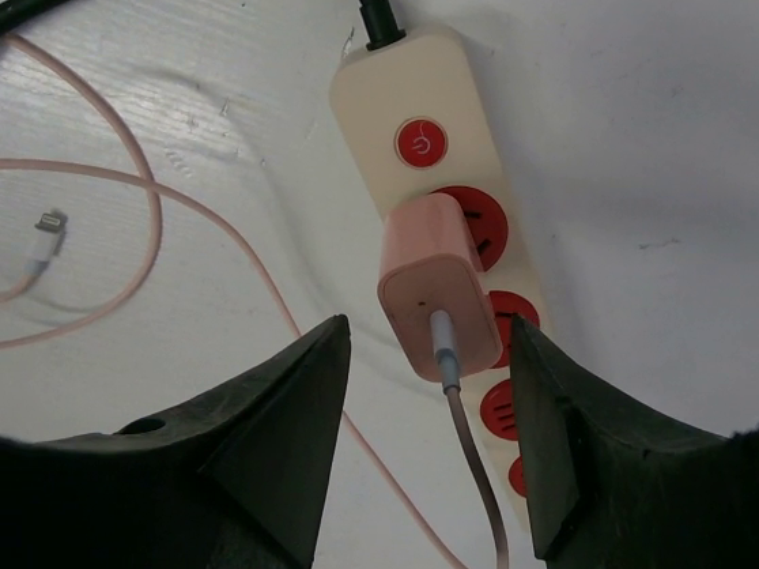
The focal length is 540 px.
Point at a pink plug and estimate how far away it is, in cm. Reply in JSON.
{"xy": [430, 263], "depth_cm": 14.2}
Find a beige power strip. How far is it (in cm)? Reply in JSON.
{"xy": [406, 100], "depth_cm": 16.7}
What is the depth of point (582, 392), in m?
0.090
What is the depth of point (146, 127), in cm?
19.5
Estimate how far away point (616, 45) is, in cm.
19.0
